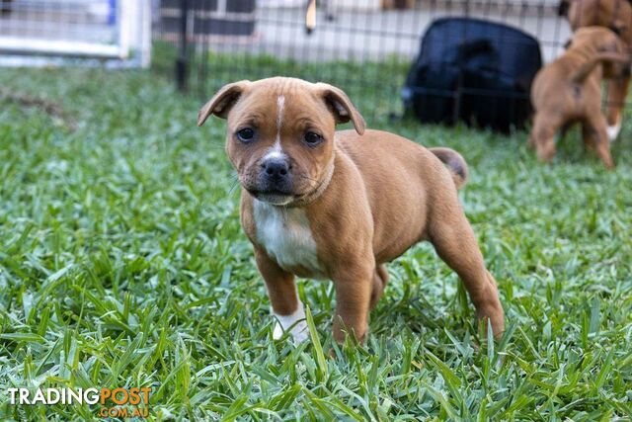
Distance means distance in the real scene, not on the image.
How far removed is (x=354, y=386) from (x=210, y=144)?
4.50 meters

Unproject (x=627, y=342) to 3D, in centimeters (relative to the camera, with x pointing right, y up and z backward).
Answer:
(113, -47, -312)

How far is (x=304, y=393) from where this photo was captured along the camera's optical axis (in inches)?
98.5

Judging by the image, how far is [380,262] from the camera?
3324 millimetres

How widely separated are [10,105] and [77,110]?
62 centimetres

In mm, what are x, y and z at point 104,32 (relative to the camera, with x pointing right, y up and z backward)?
(-2963, 2500, -12055)

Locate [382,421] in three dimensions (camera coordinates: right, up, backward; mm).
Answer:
(188, -593, -2432)

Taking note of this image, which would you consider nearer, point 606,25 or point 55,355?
point 55,355

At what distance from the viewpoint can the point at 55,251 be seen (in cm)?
388

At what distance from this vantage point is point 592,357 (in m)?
2.94

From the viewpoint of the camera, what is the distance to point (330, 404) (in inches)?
95.6

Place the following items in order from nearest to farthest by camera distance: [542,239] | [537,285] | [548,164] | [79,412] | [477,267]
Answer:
[79,412] → [477,267] → [537,285] → [542,239] → [548,164]

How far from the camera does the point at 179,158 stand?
6418 mm

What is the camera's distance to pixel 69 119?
7605 millimetres

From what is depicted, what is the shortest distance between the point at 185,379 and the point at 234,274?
1.36m

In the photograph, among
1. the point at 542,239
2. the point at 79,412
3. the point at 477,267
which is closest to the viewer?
the point at 79,412

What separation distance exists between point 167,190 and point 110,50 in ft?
22.3

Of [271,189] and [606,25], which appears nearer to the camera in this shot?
[271,189]

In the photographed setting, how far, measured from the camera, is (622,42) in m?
7.82

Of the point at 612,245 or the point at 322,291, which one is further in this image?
the point at 612,245

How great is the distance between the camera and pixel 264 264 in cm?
312

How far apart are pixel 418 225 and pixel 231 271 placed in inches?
42.1

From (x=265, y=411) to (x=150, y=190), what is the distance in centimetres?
301
